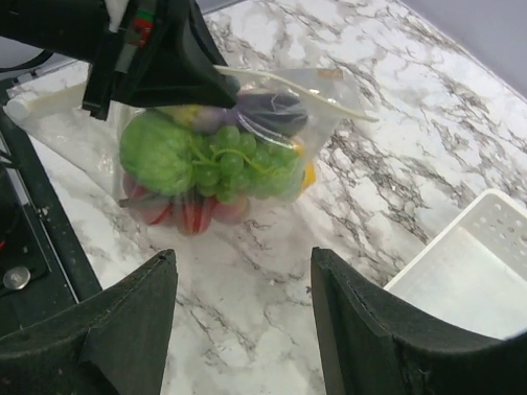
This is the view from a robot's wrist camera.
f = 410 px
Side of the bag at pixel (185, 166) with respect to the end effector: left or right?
Hmm, left.
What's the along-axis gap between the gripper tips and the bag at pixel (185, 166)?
14.5 centimeters more.
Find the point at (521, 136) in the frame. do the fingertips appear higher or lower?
In the frame, the fingertips appear lower than the point at (521, 136).
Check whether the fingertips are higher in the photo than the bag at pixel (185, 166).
No.
